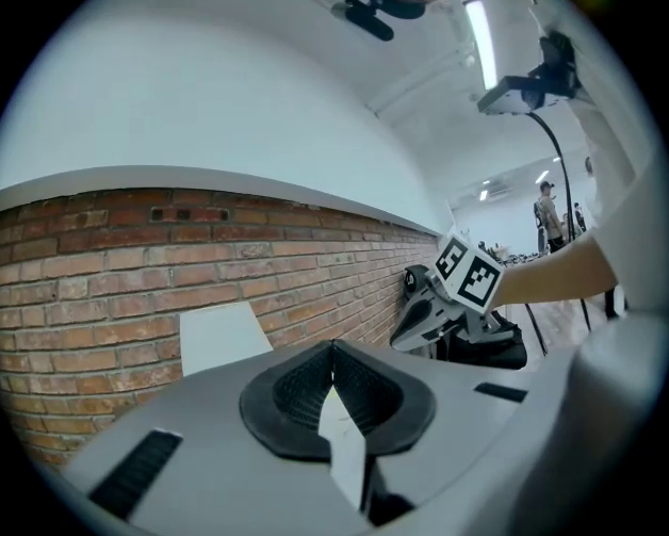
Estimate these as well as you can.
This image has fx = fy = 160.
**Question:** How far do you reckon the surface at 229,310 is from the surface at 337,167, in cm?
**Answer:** 65.9cm or so.

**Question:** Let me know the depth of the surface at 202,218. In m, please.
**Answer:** That's 0.371m.

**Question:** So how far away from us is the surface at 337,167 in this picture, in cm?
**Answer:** Looks like 62.3cm.

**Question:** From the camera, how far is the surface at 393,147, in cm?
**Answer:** About 144.4cm from the camera.

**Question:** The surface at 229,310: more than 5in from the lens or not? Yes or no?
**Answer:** yes

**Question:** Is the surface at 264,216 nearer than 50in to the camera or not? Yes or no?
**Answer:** yes

